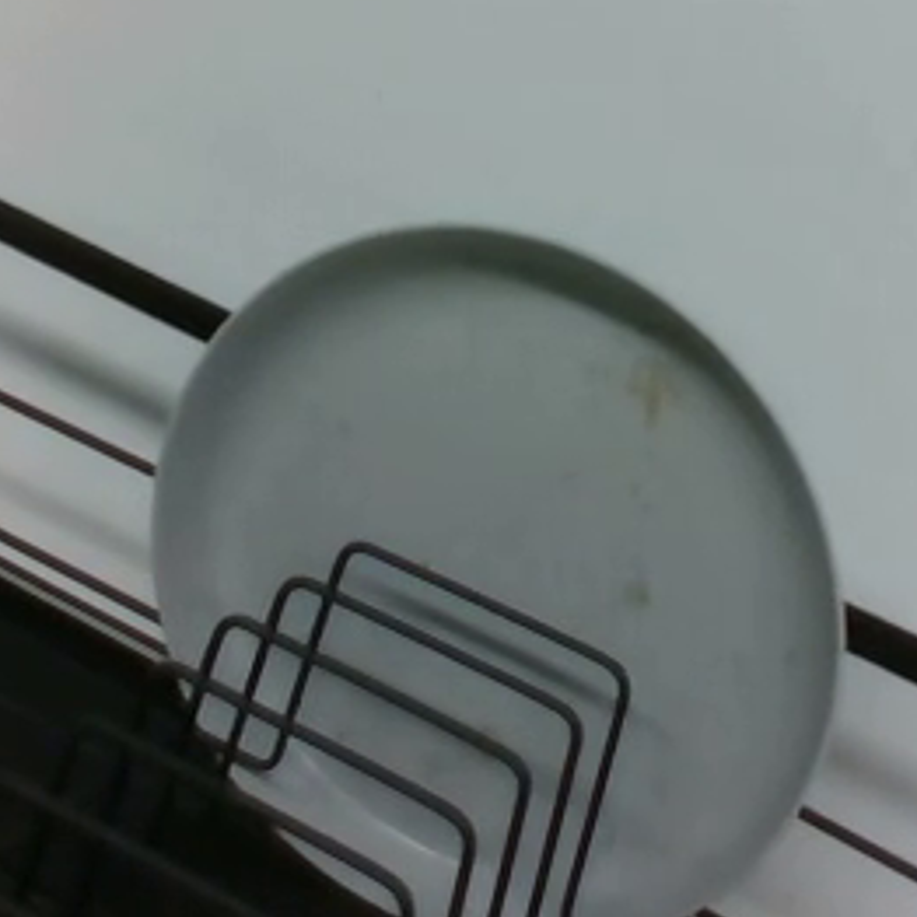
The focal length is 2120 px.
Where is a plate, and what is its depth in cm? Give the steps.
Location: (460, 397)
Opposite edges: (247, 304), (747, 871)
Span in pixels = √((747 - 247)² + (871 - 304)²) = 756 px
Real span ≈ 19.4 cm
Depth = focal length · real span / span in pixels = 2120 · 19.4 / 756 = 54.4 cm
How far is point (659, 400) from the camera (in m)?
0.527
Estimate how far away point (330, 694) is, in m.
0.568
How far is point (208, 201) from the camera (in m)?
0.674
